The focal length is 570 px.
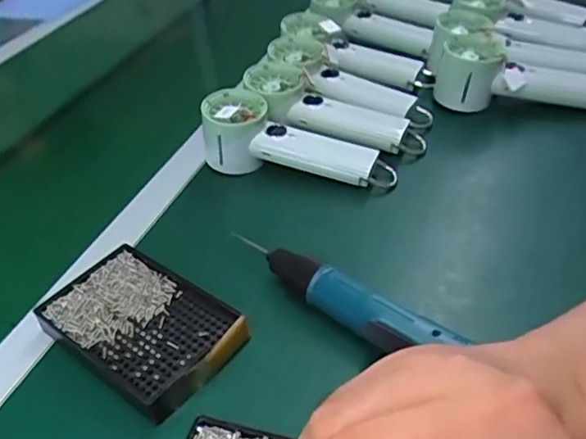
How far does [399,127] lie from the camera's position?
0.559 meters

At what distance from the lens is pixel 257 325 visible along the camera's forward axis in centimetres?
44.7

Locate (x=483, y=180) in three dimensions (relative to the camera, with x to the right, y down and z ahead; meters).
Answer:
(0.172, -0.035, 0.518)

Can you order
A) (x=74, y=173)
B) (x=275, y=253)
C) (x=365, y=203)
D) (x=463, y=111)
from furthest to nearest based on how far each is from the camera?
1. (x=74, y=173)
2. (x=463, y=111)
3. (x=365, y=203)
4. (x=275, y=253)

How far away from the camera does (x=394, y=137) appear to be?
554 mm

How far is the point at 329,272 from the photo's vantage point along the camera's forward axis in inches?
15.88

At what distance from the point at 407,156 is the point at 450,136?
0.054 metres

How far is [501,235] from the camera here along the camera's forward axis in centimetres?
48.5

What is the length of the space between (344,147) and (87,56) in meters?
1.078

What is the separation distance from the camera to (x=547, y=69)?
23.39 inches

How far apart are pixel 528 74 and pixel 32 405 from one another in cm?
55.6

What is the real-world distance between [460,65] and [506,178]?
0.127m

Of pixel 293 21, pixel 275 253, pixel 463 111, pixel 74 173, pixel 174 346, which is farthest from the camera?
pixel 74 173

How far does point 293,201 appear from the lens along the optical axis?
1.792 feet

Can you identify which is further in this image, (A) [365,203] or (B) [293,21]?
(B) [293,21]

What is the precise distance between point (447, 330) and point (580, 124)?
0.339 meters

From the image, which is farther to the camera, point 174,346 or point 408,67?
point 408,67

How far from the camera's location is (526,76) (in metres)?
0.611

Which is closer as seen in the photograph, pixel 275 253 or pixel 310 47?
pixel 275 253

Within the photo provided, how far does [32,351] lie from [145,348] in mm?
81

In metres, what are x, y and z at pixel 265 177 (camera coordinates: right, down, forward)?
(-0.028, -0.042, 0.566)

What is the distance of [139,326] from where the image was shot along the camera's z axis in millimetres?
414

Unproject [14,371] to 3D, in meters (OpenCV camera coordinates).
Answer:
(-0.192, 0.105, 0.395)
